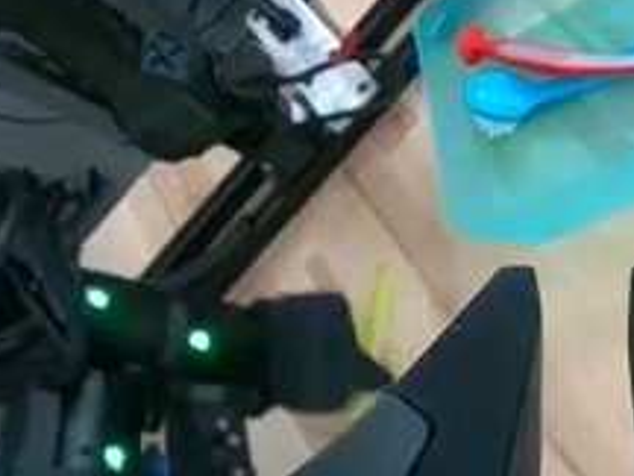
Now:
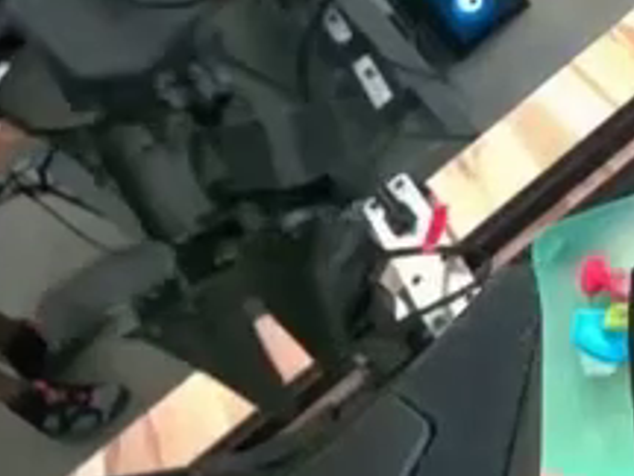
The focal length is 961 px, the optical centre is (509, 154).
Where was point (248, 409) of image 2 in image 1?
[171, 233]
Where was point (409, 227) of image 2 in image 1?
[294, 32]
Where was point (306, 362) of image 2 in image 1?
[217, 180]
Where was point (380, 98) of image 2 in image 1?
out of view
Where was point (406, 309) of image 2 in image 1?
[303, 112]
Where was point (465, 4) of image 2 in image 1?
out of view
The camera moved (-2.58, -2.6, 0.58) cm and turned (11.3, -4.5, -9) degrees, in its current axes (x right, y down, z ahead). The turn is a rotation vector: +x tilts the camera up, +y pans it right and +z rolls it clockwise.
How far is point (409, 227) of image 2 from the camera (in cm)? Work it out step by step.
Match in image 1: (294, 32)
Lens distortion: small
Corrected for the turn = (294, 32) rotated by (-11.3, 4.5, 9) degrees = (380, 196)
Parallax in y = 196 - 227 = -31 px
Pixels from centre = 196 - 154 = 42 px
Depth = (focal length * move down - pixels from centre * move ahead) / parallax = (961 * (-2.6) - 42 * 0.58) / (-31) = (-2498.6 - 24.36) / (-31) = -2522.96 / (-31) = 81.4 cm
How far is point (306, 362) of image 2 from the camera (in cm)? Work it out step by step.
Match in image 1: (217, 180)
Lens distortion: small
Corrected for the turn = (217, 180) rotated by (-11.3, 4.5, 9) degrees = (277, 329)
Parallax in y = 329 - 362 = -33 px
Pixels from centre = 329 - 154 = 175 px
Depth = (focal length * move down - pixels from centre * move ahead) / parallax = (961 * (-2.6) - 175 * 0.58) / (-33) = (-2498.6 - 101.5) / (-33) = -2600.1 / (-33) = 78.8 cm
